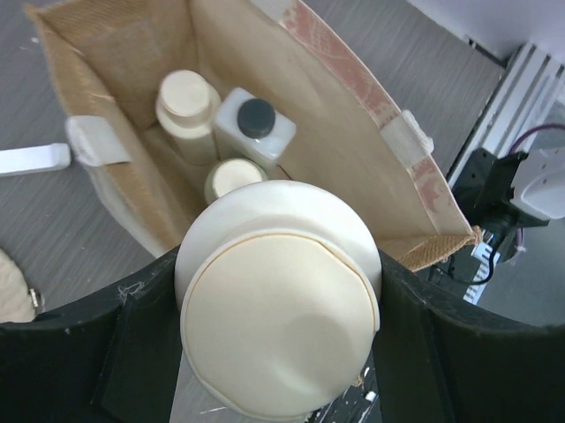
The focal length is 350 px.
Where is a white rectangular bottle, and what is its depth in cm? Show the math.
Position in the image: (252, 131)
Opposite edges: (217, 114), (281, 153)
Size in pixels = √((281 - 217)² + (153 - 114)²) = 75 px
Actual size ≈ 7.1 cm
Distance from the camera = focal length · actual size / size in pixels = 350 · 7.1 / 75 = 33.1 cm
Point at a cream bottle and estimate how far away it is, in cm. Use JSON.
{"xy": [189, 101], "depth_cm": 32.8}
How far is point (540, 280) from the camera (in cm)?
53.2
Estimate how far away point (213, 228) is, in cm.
11.3
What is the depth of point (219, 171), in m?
0.33
